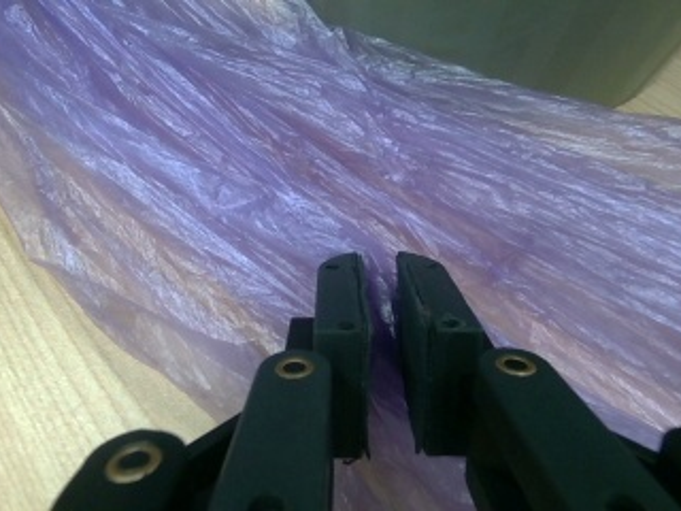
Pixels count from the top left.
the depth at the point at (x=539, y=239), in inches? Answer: 4.3
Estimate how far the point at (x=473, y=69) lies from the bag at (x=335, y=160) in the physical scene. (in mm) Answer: 69
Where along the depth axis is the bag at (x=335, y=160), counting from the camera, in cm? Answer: 12.5
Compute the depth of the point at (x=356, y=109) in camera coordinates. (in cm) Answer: 14.0
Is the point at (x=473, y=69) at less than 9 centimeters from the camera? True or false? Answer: False
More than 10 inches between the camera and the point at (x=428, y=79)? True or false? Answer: False
